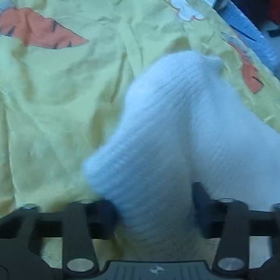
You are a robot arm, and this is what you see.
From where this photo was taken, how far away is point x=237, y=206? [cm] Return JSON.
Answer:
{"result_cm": 9.5}
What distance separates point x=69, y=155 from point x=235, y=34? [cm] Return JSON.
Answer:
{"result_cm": 51.5}
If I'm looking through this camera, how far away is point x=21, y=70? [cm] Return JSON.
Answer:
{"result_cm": 15.7}
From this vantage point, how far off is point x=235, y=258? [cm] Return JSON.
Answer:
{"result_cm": 6.2}
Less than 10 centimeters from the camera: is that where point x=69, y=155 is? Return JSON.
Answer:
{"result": false}
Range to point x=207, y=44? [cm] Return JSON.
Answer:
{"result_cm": 34.7}
